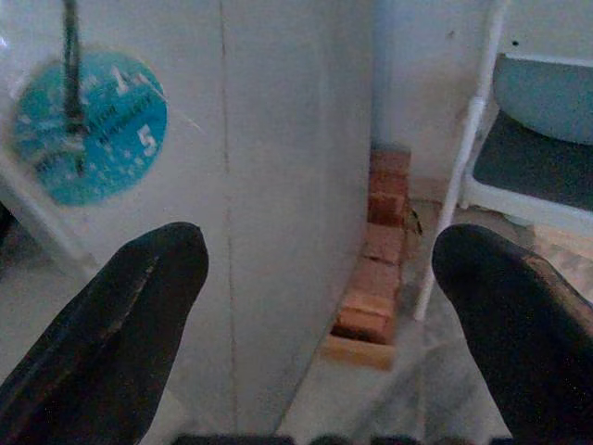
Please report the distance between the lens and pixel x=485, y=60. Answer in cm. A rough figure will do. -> 56 cm.
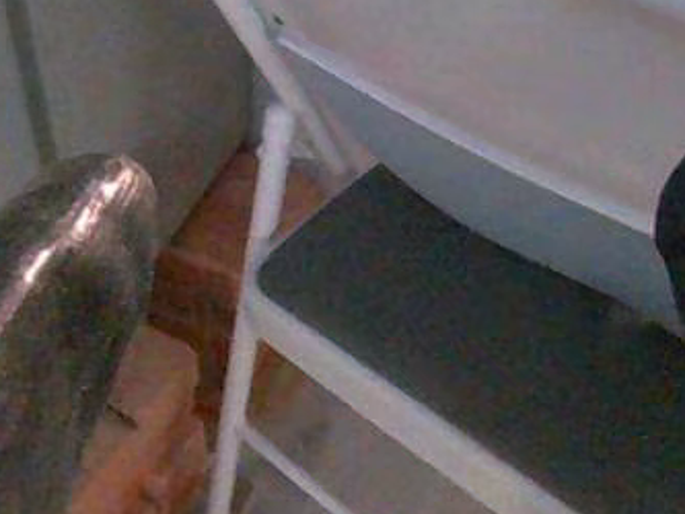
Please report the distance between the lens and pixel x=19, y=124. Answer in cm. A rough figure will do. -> 58 cm.
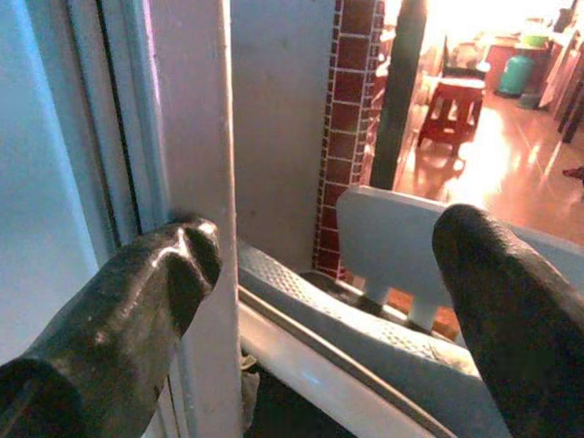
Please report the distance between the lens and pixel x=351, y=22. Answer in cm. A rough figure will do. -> 54 cm.
